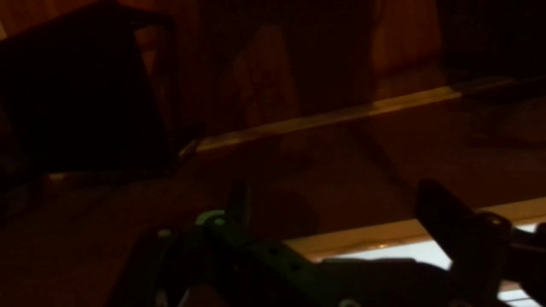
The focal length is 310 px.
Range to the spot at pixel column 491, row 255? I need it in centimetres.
9.0

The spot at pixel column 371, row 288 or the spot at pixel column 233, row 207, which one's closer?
spot at pixel column 371, row 288

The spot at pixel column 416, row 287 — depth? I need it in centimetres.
8.7

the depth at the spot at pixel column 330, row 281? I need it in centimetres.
7.8

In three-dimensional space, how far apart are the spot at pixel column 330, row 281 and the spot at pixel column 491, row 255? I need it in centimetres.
5.0

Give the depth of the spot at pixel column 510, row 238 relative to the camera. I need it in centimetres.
11.0

